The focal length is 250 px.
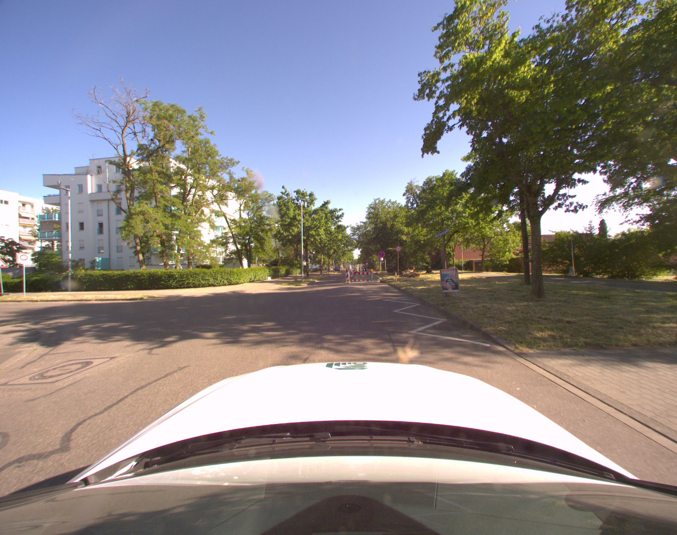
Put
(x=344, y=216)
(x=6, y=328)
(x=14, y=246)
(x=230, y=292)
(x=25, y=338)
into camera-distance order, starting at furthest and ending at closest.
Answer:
(x=14, y=246) → (x=344, y=216) → (x=230, y=292) → (x=6, y=328) → (x=25, y=338)

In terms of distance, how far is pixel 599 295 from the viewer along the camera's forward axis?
844 cm

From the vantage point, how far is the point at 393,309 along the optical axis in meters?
8.73

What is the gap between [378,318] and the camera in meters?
7.40

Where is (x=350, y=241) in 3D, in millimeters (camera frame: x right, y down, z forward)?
(1543, -5451, 57357)

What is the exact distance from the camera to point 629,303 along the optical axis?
7164 mm

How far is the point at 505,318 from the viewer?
602 centimetres

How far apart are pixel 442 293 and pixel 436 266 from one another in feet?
167

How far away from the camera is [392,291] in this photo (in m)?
14.9

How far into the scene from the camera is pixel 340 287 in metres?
18.7

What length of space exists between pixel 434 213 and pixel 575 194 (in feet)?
48.7

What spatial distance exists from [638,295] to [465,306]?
22.1ft

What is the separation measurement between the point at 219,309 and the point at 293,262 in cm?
3787

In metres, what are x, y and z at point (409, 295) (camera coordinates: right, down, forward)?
(3.39, 1.46, 12.92)

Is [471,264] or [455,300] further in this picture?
[471,264]

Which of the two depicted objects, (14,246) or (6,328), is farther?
(14,246)

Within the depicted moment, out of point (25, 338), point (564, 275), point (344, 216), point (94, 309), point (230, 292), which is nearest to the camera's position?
point (25, 338)

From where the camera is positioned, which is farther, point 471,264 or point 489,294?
point 471,264

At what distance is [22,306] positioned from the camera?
13946 millimetres

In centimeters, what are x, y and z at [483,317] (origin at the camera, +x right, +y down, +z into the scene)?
(347, 125, 625)

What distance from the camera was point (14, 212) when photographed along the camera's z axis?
60.4 meters

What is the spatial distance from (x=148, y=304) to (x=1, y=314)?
549 cm

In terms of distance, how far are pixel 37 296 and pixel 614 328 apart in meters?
30.2
